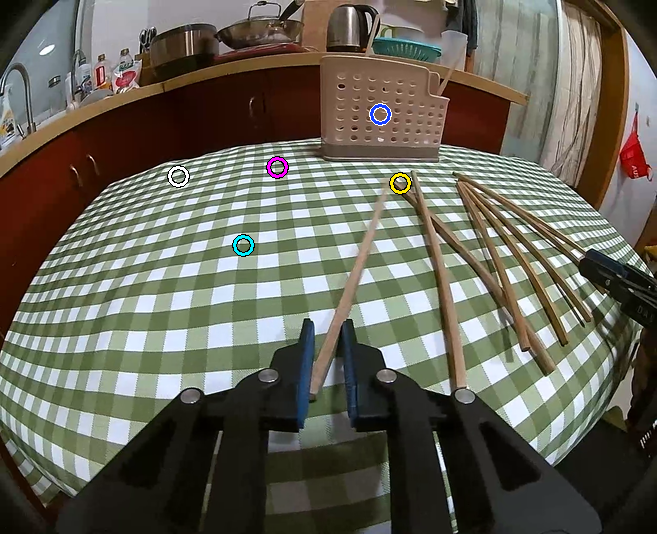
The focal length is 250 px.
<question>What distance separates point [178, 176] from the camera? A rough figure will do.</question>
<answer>31 cm</answer>
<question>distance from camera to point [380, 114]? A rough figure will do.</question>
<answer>28 cm</answer>
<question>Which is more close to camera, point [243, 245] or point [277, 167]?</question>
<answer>Point [243, 245]</answer>
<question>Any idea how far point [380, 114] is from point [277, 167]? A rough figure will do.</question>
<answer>15 cm</answer>
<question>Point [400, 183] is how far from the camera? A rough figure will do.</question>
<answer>28 cm</answer>
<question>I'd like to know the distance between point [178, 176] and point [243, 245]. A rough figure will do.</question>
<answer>23 cm</answer>
